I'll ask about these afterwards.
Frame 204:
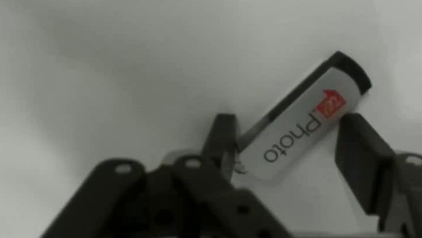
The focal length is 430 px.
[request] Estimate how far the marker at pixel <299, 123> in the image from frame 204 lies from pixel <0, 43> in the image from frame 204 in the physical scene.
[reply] 0.113 meters
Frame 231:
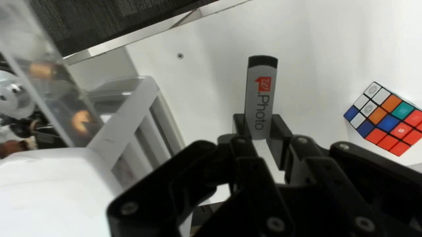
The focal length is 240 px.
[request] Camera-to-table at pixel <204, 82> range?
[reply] 0.325 meters
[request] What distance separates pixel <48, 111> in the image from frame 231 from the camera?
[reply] 0.171 meters
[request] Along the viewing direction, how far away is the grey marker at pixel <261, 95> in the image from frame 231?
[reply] 0.155 meters
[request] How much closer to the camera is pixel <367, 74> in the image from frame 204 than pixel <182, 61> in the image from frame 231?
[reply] 0.151 meters
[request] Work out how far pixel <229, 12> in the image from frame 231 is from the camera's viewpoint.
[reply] 0.286 meters
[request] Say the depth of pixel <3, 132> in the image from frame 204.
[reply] 0.162 meters
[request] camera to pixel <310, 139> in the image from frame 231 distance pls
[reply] 0.129 meters
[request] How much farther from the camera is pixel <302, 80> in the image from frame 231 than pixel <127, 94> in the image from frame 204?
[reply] 0.155 meters
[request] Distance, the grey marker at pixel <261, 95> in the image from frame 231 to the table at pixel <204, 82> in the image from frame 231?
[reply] 0.179 meters
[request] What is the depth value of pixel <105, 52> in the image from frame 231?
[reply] 0.313 meters
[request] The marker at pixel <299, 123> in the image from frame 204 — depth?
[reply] 0.165 meters
